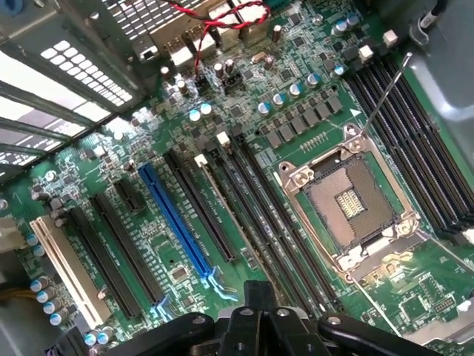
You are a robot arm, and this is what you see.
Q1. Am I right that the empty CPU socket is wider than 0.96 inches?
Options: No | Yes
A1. Yes

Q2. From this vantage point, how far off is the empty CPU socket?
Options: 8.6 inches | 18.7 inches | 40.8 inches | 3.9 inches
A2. 8.6 inches

